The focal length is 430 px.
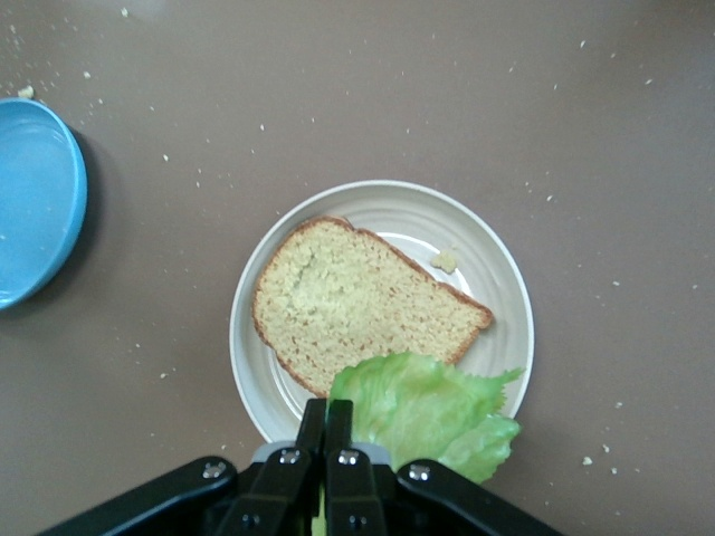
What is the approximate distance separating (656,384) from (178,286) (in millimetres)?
340

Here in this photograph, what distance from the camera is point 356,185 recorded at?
0.29m

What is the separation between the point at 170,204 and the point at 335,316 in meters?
0.19

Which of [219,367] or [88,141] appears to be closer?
[219,367]

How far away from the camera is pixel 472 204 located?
295 mm

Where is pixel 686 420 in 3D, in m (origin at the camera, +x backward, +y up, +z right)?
(-0.244, -0.086, 0.185)

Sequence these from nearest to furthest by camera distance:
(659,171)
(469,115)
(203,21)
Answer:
(659,171)
(469,115)
(203,21)

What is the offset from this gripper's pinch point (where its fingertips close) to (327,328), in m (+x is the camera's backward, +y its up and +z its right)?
(-0.122, 0.021, -0.011)

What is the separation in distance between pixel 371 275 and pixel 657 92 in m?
0.22

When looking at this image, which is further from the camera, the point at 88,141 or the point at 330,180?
the point at 88,141

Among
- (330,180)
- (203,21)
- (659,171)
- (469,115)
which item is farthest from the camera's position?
(203,21)

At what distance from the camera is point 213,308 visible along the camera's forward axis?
33.8cm

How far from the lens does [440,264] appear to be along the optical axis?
0.29 m

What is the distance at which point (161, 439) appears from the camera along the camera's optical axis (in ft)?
1.10

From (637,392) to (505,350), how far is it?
79 mm

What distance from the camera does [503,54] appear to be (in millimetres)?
304

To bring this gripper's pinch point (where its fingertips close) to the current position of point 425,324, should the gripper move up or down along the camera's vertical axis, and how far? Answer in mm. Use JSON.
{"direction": "up", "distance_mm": 26}

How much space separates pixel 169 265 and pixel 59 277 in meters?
0.12

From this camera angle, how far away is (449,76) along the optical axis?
1.026ft

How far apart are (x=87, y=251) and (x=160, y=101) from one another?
15.0cm

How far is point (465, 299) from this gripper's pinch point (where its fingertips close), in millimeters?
134

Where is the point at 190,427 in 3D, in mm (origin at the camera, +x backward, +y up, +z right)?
(-329, -120, -130)

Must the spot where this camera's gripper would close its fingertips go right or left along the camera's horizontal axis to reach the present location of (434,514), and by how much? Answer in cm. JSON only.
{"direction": "right", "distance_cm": 2.8}

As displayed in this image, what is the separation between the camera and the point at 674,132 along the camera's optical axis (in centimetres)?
26.7

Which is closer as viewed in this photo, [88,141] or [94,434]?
[94,434]

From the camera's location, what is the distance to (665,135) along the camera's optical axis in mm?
268

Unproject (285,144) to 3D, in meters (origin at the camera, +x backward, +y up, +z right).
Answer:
(-0.342, 0.099, -0.059)
